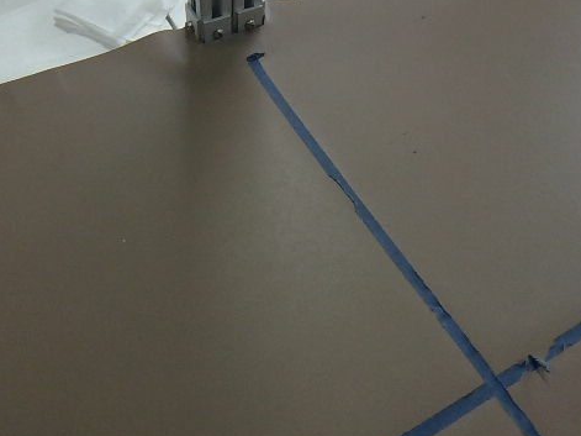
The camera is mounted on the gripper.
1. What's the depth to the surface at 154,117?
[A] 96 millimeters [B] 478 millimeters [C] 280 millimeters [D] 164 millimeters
B
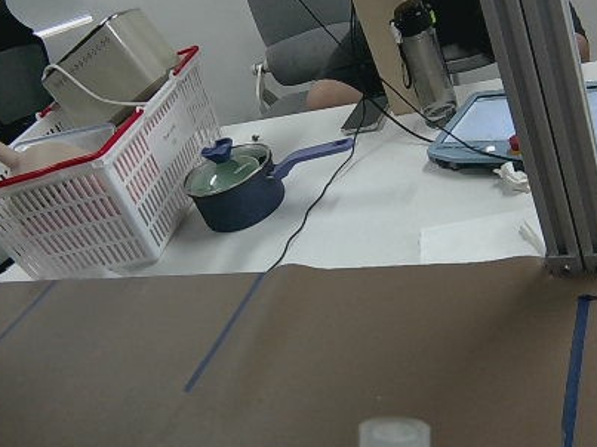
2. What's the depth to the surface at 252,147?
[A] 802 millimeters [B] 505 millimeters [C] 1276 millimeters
C
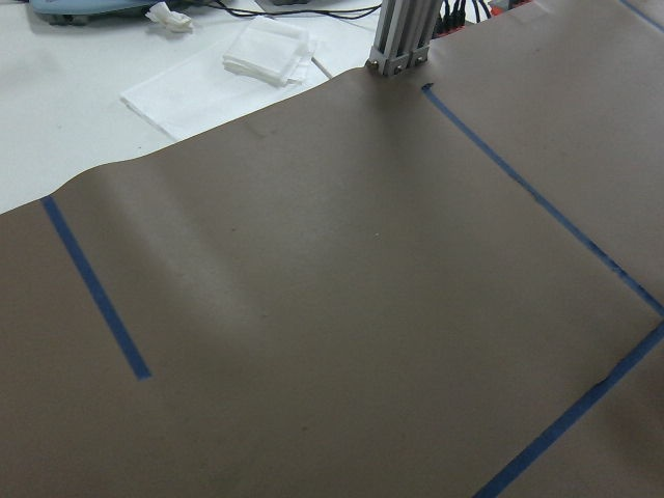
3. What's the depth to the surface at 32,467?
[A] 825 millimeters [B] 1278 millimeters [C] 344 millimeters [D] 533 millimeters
C
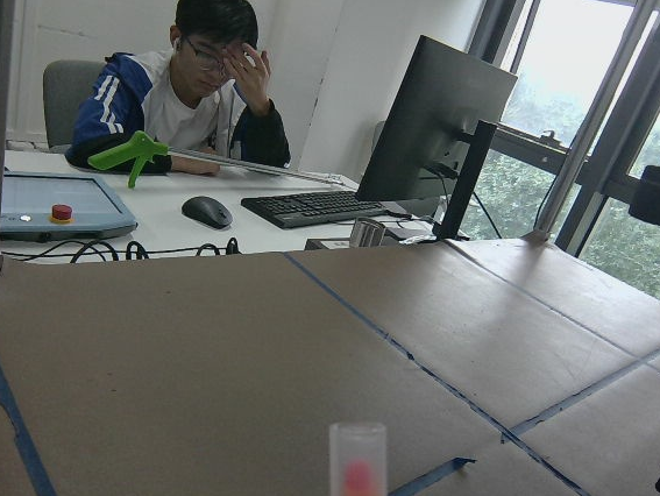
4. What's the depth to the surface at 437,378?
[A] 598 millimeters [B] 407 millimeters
A
